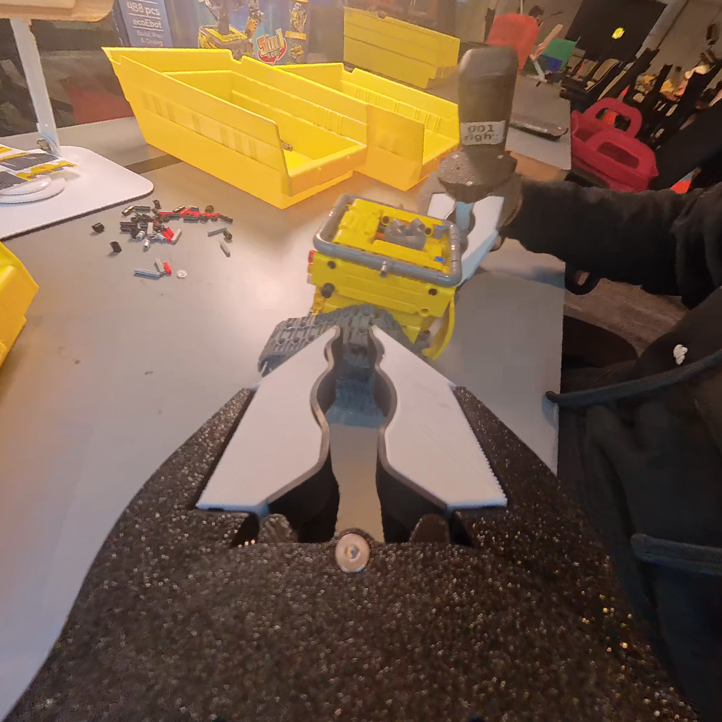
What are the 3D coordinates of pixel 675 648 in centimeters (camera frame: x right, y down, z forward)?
(15.8, 14.4, 15.2)

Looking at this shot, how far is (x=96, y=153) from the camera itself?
0.42 meters

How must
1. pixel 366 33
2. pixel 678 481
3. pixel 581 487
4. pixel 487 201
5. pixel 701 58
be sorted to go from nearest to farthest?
pixel 678 481 → pixel 581 487 → pixel 487 201 → pixel 366 33 → pixel 701 58

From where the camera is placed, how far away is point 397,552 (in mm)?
52

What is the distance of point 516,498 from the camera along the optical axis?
0.07 meters

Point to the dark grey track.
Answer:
(308, 332)

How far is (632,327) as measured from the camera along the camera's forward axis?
1674mm

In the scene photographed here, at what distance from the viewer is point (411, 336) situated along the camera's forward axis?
0.699 ft

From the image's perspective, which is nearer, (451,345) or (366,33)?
(451,345)

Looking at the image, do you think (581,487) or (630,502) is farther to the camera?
(581,487)

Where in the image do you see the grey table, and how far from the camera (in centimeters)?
[156,371], 23.4 centimeters

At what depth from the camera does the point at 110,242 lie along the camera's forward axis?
0.32 metres

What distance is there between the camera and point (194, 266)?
0.32 meters

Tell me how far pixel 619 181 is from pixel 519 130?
0.34 metres

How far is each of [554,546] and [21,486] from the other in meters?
0.26

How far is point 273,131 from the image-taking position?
340 mm

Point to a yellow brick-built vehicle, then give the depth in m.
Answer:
(382, 273), 0.177 m

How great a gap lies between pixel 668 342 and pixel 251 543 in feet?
1.10

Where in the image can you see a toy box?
[234, 27]

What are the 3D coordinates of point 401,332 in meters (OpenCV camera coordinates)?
(0.027, -0.018, 0.199)

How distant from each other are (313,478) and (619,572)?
21.8 centimetres
